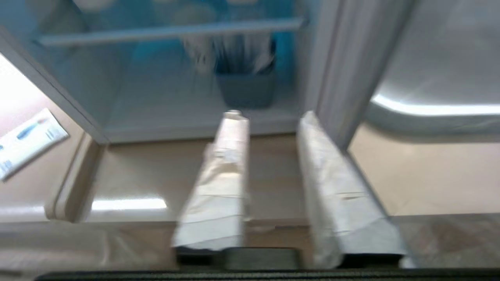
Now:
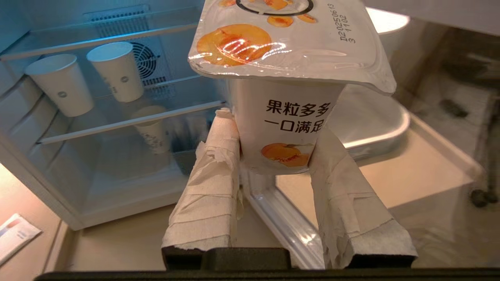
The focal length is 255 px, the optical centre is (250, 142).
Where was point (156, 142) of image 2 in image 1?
[199, 55]
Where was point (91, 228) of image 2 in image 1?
[118, 144]
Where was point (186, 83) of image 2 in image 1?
out of view
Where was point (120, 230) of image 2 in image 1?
[147, 154]
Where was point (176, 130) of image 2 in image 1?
[226, 43]
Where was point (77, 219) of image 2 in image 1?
[101, 133]
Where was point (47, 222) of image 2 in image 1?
[73, 126]
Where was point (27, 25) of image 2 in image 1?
out of view
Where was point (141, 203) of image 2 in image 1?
[171, 129]
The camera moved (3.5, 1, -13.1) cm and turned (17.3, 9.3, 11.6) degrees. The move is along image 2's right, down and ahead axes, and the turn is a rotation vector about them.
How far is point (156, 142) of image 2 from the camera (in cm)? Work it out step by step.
Same point in image 1: (199, 55)
Lens distortion: small
Corrected for the turn = (199, 55) rotated by (-17.3, -9.3, -11.6) degrees = (149, 149)
Disparity in x = 149 − 156 = -7 px, too small to triangulate
Depth ≈ 55.0 cm
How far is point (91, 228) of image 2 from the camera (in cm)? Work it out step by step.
Same point in image 1: (118, 144)
Lens distortion: small
Corrected for the turn = (118, 144) rotated by (-17.3, -9.3, -11.6) degrees = (60, 265)
Disparity in y = 265 − 228 = 37 px
Pixels from centre = 265 − 142 = 123 px
Depth = (focal length × move down − pixels from centre × move ahead) / disparity = (255 × 1 − 123 × (-13.1)) / 37 = (255 − (-1611.3)) / 37 = 1866.3 / 37 = 50.4 cm
